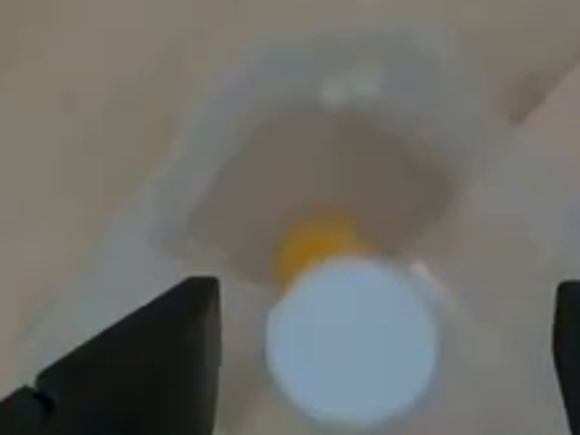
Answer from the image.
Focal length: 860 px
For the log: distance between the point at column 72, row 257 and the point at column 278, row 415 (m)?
approx. 0.061 m

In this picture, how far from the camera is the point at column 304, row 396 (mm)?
approx. 138 mm

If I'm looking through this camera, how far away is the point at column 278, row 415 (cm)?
approx. 20.8 cm

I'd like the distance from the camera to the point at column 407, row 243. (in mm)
approx. 203 mm

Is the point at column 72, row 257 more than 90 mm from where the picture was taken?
yes

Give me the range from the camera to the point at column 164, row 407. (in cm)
approx. 8.2 cm

